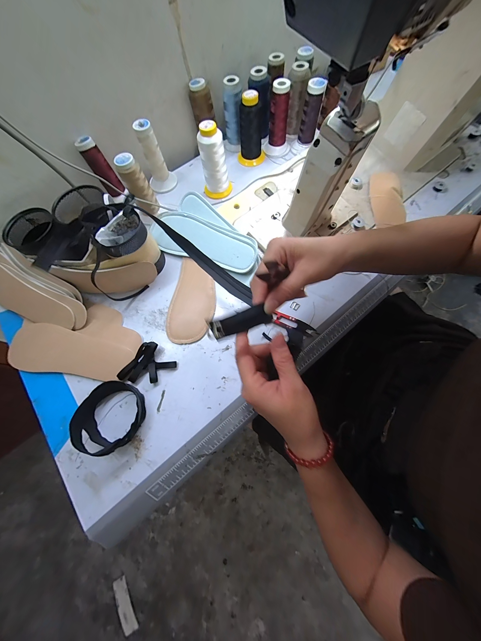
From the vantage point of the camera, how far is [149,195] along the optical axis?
16.94 inches

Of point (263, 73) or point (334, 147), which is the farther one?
point (263, 73)

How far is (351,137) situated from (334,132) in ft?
0.075

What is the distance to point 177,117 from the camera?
0.475 meters

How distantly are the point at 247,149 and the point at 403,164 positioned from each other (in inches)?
12.95

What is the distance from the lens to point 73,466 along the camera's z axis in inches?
12.21

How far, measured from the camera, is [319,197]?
316 millimetres

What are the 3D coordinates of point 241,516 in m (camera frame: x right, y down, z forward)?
(0.003, 0.782, 0.863)

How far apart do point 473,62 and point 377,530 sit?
0.637 meters

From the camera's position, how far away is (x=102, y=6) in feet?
1.061

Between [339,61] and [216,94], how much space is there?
405 mm

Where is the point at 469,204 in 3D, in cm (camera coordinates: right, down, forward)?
(45.7, -23.2, 43.1)

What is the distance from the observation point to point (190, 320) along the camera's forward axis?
1.233ft

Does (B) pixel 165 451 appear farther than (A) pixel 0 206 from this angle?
No

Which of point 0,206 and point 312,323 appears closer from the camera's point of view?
point 312,323

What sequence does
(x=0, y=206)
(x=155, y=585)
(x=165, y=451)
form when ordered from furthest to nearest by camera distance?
(x=155, y=585)
(x=0, y=206)
(x=165, y=451)

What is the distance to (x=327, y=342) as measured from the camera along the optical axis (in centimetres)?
36.6

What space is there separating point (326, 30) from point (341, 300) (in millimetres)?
302

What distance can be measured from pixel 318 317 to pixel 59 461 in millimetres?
450

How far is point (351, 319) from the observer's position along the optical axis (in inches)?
14.80

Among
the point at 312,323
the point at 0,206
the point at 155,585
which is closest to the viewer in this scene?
the point at 312,323

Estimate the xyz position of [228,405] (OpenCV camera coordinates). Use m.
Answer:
(-0.018, 0.129, 0.325)

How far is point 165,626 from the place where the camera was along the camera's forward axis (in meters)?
0.739
